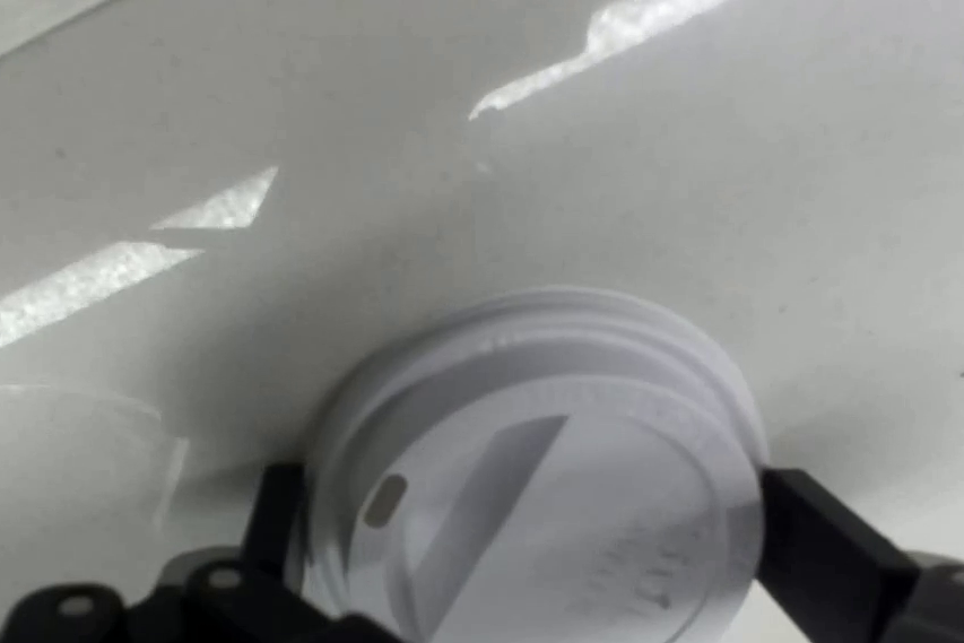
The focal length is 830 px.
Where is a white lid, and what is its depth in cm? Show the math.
Position in the image: (536, 518)
Opposite edges: (312, 482), (757, 489)
Size in pixels = √((757 − 312)² + (489 − 482)²) = 445 px
Actual size ≈ 8.0 cm
Depth = focal length × actual size / size in pixels = 830 × 8.0 / 445 = 14.9 cm
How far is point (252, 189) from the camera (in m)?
0.134
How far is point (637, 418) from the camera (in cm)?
14.1
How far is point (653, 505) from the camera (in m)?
0.150
